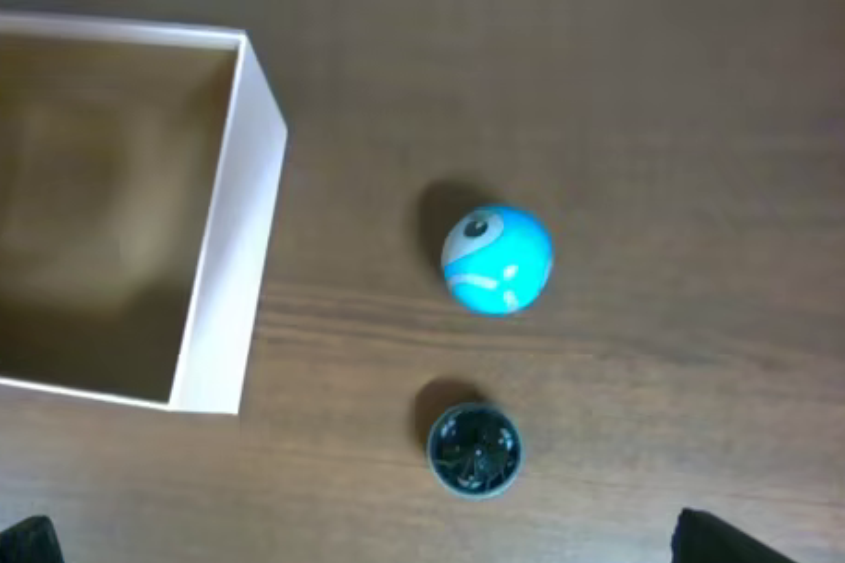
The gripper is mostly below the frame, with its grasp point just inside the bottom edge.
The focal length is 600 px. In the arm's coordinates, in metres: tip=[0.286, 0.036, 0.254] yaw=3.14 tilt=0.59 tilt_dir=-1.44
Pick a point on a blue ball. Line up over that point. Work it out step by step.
Blue ball: at (497, 257)
Going straight down, the gripper lands at: (392, 458)
Error right in the picture ≈ 0.057 m
Error up in the picture ≈ 0.106 m
Picture right, in the arm's axes = (cos(yaw), sin(yaw)) = (cos(3.14), sin(3.14)) = (-1.000, 0.002)
Picture up, in the arm's axes = (-sin(yaw), cos(yaw)) = (-0.002, -1.000)
Move = error right · picture right + error up · picture up = 0.057 · (-1.000, 0.002) + 0.106 · (-0.002, -1.000) = (-0.057, -0.106) m
Goal = tip + move = (0.286, 0.036) + (-0.057, -0.106) = (0.229, -0.070) m
Length of the move = √((-0.057)² + (-0.106)²) = 0.120 m
Lined up before moving (within 0.02 m)? 0.120 ≥ 0.02, so no
